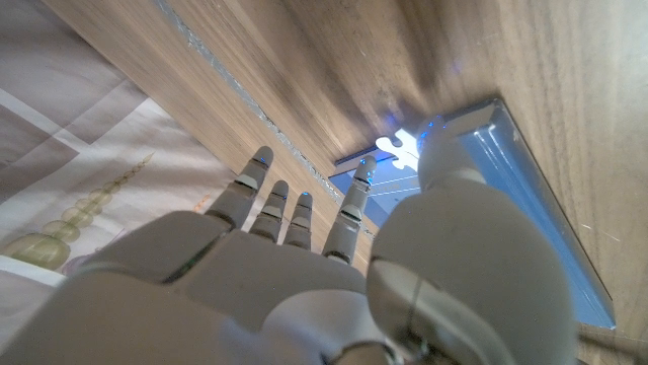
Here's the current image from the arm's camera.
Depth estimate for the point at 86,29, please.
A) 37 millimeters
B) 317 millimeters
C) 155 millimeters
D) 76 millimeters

B

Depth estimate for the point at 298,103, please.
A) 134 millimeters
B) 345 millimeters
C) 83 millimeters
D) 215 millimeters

D

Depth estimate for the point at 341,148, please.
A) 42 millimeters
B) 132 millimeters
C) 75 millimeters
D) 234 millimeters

D

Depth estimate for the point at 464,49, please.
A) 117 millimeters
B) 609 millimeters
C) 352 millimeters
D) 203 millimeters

A

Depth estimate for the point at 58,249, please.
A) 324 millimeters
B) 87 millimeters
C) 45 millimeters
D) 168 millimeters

A

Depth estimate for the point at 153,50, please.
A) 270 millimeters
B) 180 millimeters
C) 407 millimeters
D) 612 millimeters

A

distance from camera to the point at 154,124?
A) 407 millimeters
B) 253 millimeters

A

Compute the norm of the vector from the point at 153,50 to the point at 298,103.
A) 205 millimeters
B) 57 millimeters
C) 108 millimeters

A

